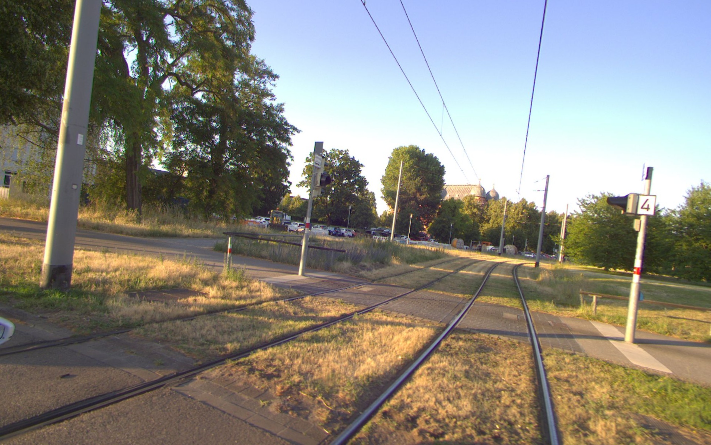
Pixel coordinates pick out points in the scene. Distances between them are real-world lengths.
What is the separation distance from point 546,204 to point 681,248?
39.1 feet

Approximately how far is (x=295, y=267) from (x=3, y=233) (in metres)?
8.17

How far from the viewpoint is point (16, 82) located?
27.8 feet

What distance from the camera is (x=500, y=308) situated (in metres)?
9.78

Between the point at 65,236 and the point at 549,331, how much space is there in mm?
8761

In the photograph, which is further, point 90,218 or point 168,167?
point 168,167

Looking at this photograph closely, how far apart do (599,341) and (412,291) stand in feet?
16.1

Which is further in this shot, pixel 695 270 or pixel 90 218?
pixel 695 270

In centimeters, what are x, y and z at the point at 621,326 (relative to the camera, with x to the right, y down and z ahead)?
(660, 226, 912)

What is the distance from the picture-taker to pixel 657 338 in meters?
8.19

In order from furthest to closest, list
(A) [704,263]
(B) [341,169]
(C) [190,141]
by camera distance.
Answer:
(B) [341,169]
(A) [704,263]
(C) [190,141]

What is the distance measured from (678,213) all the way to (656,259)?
628cm

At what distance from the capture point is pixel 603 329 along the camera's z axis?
8557 mm

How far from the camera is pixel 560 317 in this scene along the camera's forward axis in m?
9.56

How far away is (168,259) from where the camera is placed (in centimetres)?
1010

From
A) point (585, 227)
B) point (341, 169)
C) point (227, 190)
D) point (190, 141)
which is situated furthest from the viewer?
point (341, 169)

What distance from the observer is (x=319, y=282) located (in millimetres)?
9848

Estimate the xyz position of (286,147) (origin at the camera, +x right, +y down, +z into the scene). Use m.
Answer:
(-5.49, -6.35, 28.52)

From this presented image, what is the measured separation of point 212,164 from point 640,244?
40172mm

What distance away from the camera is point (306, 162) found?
72.5m

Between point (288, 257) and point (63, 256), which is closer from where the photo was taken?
point (63, 256)

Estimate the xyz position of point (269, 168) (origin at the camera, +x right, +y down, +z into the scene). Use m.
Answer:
(-6.25, -4.37, 26.09)

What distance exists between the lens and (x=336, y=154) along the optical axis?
69.6 m
